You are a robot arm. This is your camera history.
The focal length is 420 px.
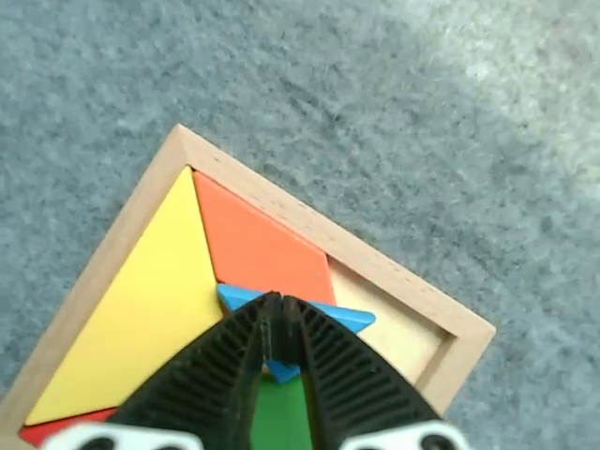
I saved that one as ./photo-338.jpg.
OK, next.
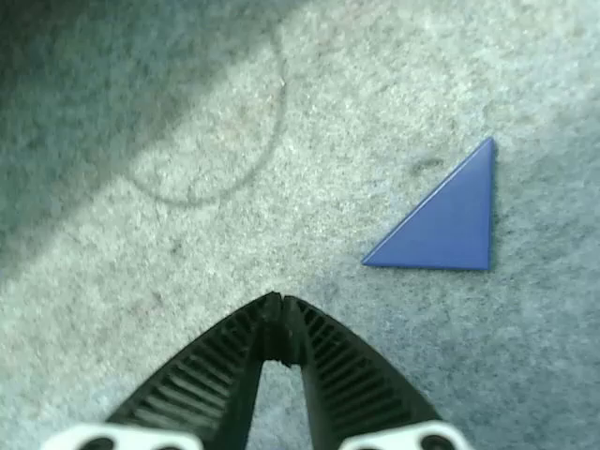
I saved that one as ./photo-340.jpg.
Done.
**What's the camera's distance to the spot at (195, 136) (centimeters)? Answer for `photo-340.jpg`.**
19.0cm

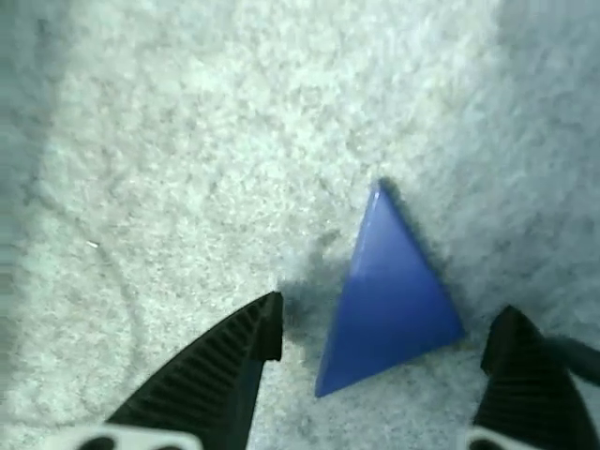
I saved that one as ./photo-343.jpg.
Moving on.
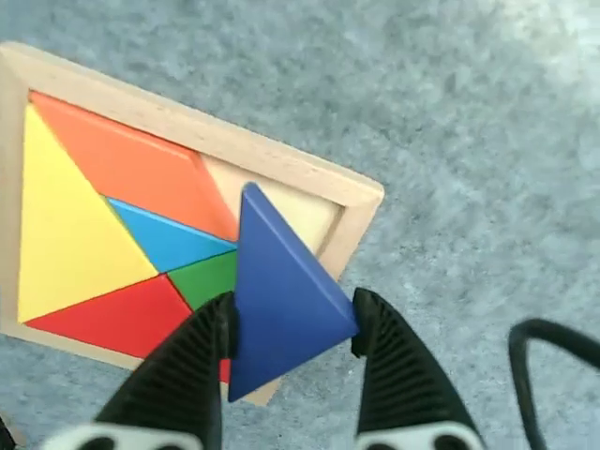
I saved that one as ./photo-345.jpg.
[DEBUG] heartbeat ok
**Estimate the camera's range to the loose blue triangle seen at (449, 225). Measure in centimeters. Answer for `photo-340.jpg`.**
15.6cm

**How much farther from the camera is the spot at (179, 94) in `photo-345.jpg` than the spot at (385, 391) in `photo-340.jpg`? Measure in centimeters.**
4.4cm

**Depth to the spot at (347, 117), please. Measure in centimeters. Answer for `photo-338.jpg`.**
14.1cm

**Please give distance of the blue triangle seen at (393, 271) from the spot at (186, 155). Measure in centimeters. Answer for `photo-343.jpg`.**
6.3cm

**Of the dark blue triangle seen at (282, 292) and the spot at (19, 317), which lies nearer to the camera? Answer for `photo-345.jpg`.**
The dark blue triangle seen at (282, 292)

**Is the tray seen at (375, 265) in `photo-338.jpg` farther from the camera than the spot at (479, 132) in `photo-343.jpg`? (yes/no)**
Yes

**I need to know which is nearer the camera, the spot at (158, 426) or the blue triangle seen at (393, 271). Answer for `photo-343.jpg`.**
The spot at (158, 426)

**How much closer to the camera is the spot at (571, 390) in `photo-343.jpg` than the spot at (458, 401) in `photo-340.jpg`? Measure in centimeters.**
8.7cm

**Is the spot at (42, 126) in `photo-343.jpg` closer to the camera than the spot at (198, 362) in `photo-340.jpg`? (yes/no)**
No

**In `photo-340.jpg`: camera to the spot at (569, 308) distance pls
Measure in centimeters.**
15.6cm

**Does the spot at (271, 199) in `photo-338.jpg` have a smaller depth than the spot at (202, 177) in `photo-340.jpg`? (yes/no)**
Yes

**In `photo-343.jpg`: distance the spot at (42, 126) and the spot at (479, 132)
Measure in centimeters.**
11.5cm

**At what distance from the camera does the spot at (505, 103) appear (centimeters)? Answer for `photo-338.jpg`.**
14.2cm

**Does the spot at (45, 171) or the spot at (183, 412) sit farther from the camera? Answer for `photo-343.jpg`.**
The spot at (45, 171)

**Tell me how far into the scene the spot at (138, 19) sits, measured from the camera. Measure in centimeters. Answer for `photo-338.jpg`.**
13.9cm

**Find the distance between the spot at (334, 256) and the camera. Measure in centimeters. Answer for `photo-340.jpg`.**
17.8cm

